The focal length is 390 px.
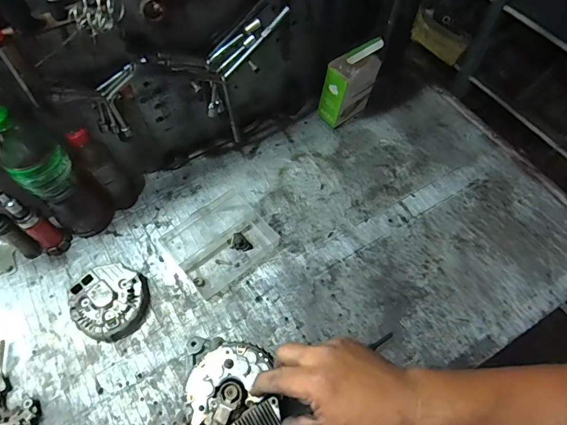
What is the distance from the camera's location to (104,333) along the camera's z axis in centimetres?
58.0

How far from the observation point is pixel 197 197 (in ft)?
2.36

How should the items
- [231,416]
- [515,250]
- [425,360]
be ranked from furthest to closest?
1. [515,250]
2. [425,360]
3. [231,416]

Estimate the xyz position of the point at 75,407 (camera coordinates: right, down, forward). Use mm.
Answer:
(-299, 279, 552)

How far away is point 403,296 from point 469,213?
0.20 metres

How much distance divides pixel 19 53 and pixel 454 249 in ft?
2.22

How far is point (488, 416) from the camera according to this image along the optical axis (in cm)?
35.4

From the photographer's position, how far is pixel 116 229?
0.69 m

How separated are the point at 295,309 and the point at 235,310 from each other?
0.10 m

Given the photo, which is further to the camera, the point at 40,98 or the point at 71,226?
the point at 71,226

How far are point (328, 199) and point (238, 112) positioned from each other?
0.24 m

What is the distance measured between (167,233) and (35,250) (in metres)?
0.21

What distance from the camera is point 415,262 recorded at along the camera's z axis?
65.8 cm

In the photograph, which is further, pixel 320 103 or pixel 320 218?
pixel 320 103

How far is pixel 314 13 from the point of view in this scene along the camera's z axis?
64.4 centimetres

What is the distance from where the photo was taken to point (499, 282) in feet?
2.12

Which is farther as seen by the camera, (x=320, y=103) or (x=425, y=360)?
(x=320, y=103)

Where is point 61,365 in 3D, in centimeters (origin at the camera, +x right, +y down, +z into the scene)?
(-33.5, 23.0, 57.9)

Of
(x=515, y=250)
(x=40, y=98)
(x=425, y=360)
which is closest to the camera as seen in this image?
(x=40, y=98)

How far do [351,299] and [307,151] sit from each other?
303 millimetres

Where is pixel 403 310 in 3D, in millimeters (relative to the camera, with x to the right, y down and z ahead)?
(188, 154, 621)

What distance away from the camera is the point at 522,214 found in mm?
708

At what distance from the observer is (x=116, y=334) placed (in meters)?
0.59
